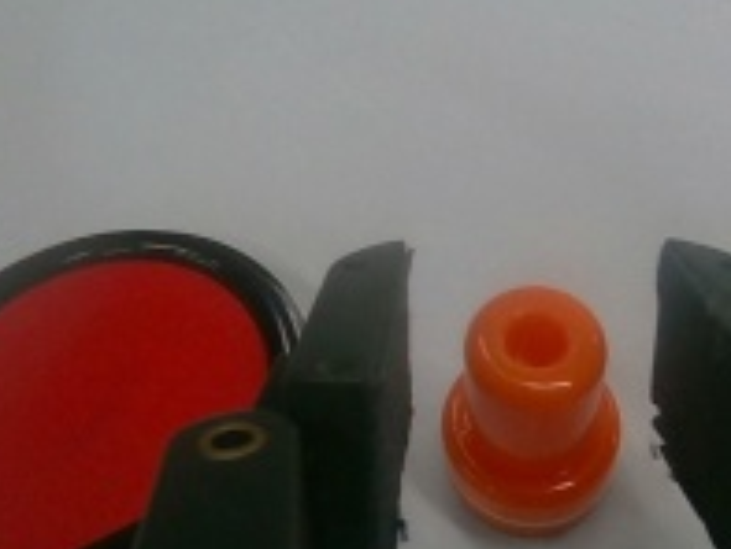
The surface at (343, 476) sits 7.5 cm from the camera.
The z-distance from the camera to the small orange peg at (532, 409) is 9.7 cm.
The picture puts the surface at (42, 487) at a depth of 12.3 cm.
